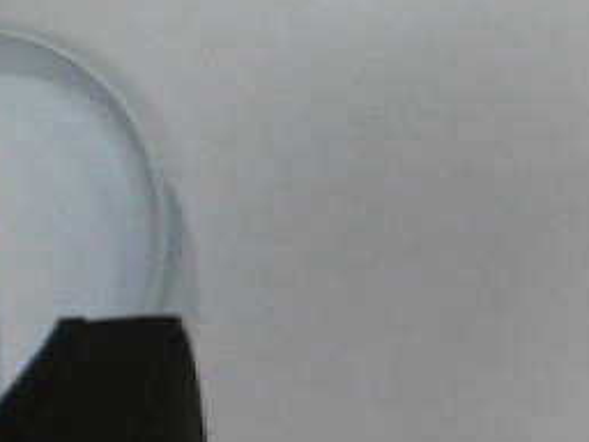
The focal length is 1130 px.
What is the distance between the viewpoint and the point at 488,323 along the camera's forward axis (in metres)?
0.394

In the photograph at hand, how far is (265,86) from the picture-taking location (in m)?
0.431

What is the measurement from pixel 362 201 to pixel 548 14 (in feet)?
0.327

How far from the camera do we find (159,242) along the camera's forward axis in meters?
0.421

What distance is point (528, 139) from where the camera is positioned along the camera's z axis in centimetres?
40.6

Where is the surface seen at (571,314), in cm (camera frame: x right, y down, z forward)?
(9.5, 3.3, 38.9)

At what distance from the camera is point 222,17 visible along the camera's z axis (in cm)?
44.1

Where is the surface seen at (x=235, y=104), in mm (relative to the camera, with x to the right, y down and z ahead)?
(-22, -44, 432)

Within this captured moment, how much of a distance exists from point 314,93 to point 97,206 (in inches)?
3.50

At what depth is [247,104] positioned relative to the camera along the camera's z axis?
0.431m

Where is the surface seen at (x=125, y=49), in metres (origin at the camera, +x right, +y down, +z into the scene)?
(-0.065, -0.066, 0.446)

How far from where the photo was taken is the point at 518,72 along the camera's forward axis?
41.2 centimetres

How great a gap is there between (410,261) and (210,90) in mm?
102

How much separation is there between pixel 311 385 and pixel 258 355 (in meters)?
0.022

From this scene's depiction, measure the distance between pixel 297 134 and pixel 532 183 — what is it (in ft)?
0.292

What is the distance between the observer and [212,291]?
1.368ft

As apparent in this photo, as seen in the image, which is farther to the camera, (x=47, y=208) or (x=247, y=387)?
(x=47, y=208)

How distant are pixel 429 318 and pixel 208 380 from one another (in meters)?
0.079

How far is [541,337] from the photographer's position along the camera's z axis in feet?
1.278
